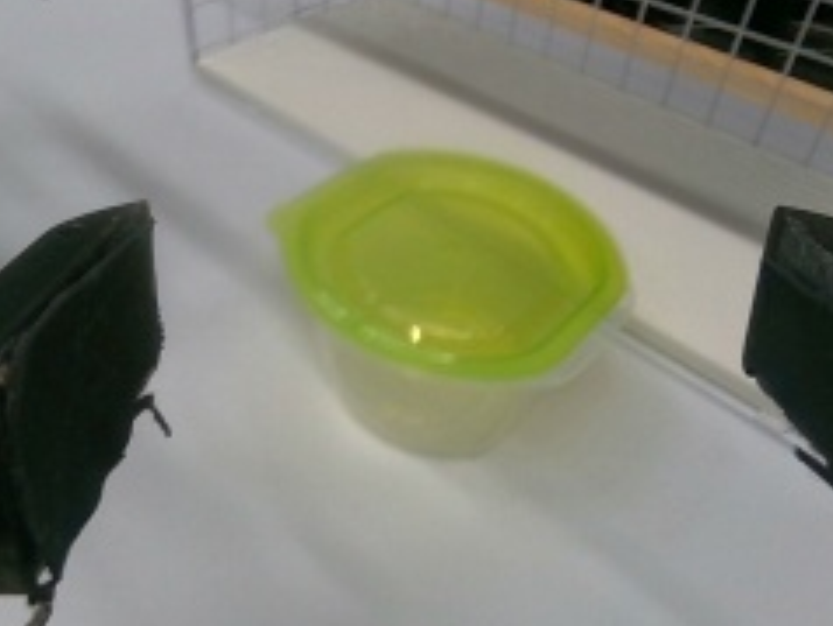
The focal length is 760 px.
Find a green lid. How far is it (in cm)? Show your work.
Position in the image: (453, 264)
Edge pixels: (279, 210), (607, 312)
Size in the image = sqrt((607 - 279)^2 + (312 - 210)^2) = 343 px
Real size: about 10.6 cm
Distance from the camera = focal length * real size / size in the image = 760 * 10.6 / 343 = 23.5 cm
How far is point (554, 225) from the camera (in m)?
0.26
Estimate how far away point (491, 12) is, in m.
0.51
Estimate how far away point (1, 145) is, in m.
0.38
